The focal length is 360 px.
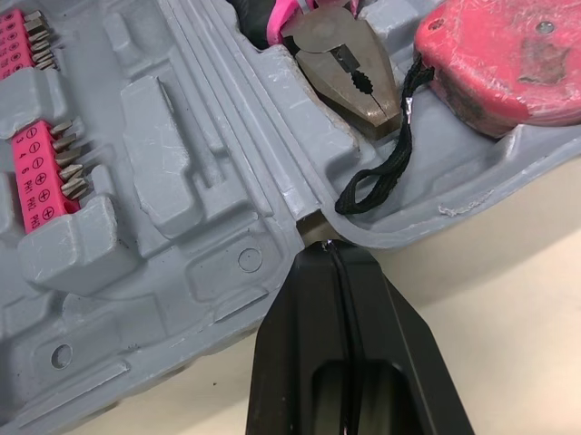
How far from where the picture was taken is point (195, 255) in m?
0.12

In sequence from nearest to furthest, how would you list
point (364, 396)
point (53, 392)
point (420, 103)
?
point (364, 396)
point (53, 392)
point (420, 103)

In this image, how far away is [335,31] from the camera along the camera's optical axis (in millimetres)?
125

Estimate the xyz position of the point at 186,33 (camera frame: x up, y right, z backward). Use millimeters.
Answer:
(71, -41, -139)

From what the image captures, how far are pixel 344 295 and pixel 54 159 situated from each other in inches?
4.69

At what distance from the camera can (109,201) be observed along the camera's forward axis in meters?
0.12

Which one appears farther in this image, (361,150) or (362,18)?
(362,18)

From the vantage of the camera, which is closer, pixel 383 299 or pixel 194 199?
pixel 383 299

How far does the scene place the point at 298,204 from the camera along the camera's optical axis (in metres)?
0.10

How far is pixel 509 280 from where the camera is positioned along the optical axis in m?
0.10

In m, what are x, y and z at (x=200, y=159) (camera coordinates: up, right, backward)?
(0.019, -0.031, -0.120)

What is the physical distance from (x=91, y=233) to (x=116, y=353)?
1.48 inches

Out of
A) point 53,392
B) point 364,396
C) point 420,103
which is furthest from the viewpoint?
point 420,103

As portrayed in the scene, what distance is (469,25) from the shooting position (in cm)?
11.3

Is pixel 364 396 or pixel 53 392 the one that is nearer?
pixel 364 396

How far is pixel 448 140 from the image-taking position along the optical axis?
0.11 m

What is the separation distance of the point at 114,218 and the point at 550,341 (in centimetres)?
12.9

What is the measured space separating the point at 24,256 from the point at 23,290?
0.036 feet

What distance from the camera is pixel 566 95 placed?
9.7cm

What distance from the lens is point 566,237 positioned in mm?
100

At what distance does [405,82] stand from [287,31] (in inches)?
1.86

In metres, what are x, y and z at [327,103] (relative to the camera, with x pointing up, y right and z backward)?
(0.038, 0.011, -0.120)

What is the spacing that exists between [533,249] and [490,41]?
0.210 ft
